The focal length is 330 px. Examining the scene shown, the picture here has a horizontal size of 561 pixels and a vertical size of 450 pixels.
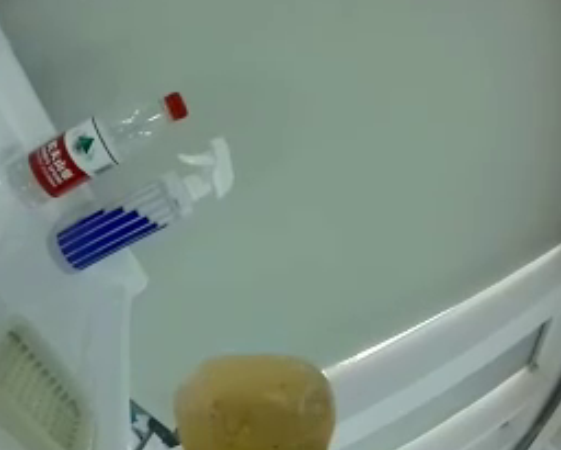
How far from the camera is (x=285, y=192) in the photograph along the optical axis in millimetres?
826

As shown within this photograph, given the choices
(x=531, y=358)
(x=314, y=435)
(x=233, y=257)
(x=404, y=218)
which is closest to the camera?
(x=314, y=435)

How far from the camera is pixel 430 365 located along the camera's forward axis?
1.147 meters

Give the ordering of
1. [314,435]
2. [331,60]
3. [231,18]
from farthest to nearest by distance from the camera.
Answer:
1. [331,60]
2. [231,18]
3. [314,435]

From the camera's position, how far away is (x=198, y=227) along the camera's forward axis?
773mm

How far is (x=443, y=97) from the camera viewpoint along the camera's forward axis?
0.884m

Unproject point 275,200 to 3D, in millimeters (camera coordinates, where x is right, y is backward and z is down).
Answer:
(-13, -825, -60)

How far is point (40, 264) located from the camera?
1.046 ft

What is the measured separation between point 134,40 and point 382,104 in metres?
0.575

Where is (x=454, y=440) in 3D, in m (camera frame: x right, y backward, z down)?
(1.203, -1.774, 1.364)

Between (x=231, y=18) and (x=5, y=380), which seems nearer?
(x=5, y=380)

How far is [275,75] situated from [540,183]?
47.20 inches

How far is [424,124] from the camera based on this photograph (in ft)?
2.937

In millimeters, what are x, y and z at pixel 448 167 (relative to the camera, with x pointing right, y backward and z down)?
(513, -993, -189)

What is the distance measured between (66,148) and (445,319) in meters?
1.436

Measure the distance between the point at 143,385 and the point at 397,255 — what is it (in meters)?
0.935

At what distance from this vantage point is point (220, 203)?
77.3cm

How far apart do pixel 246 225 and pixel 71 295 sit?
0.511m

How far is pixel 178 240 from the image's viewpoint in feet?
2.517

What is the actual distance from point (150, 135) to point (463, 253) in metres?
1.205

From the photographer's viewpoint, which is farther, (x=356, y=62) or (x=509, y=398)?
(x=509, y=398)

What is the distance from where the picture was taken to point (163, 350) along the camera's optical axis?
34.77 inches

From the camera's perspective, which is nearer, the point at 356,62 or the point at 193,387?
the point at 193,387
